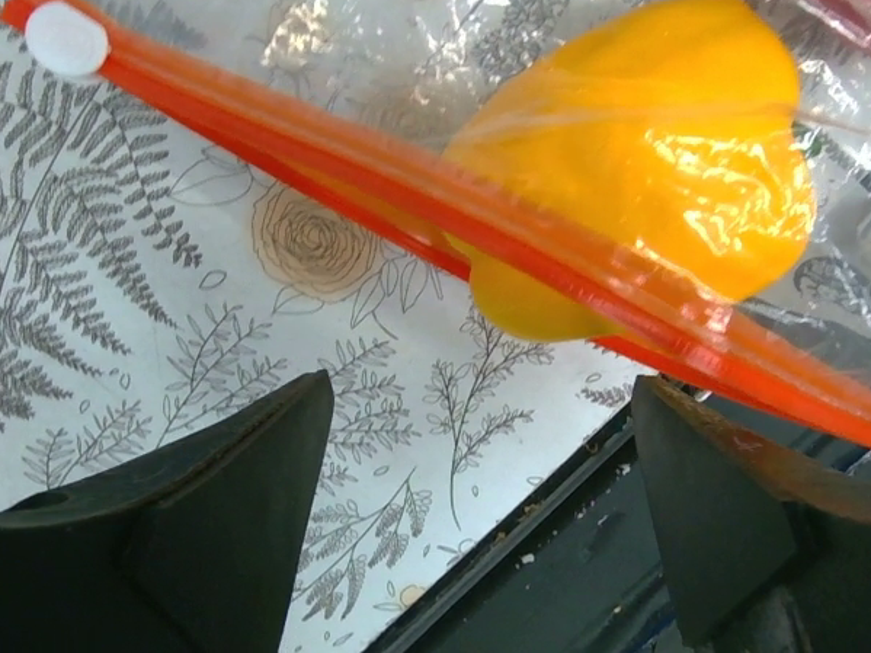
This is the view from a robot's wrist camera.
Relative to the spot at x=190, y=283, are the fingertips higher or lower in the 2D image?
lower
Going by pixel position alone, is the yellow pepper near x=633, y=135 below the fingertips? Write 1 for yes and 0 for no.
0
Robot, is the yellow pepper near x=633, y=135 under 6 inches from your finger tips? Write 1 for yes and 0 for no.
1
